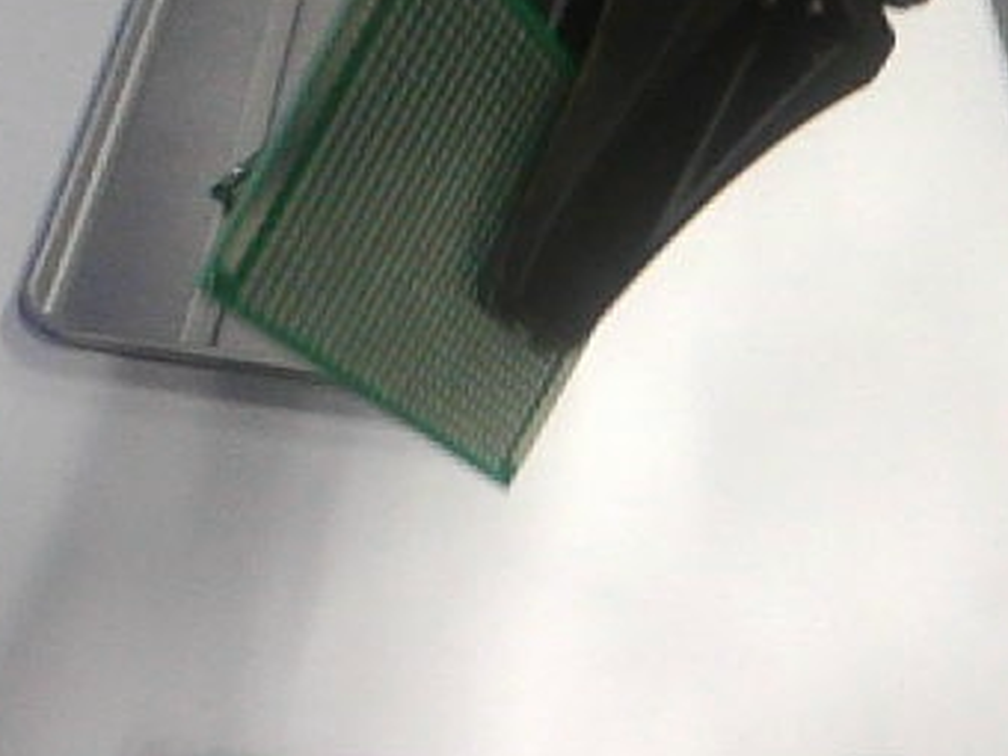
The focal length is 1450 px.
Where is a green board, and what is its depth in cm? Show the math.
Pixel: (366, 214)
Endpoints: (347, 384), (547, 27)
Size in pixels = √((547 - 347)² + (384 - 27)²) = 409 px
True size ≈ 5.7 cm
Depth = focal length × true size / size in pixels = 1450 × 5.7 / 409 = 20.2 cm
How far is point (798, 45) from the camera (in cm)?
22.5
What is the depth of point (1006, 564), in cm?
40.6
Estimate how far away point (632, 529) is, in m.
0.400
